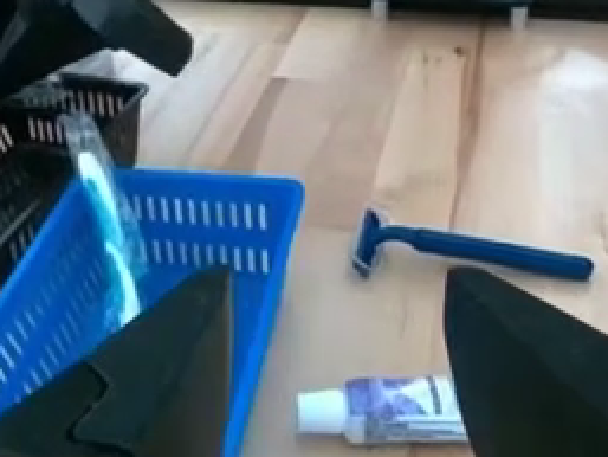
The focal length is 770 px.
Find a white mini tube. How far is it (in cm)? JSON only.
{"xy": [379, 410], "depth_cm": 30.0}
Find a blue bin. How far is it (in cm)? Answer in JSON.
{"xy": [216, 216], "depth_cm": 37.1}
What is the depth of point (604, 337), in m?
0.080
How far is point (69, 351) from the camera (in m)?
0.349
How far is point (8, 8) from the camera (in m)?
0.399
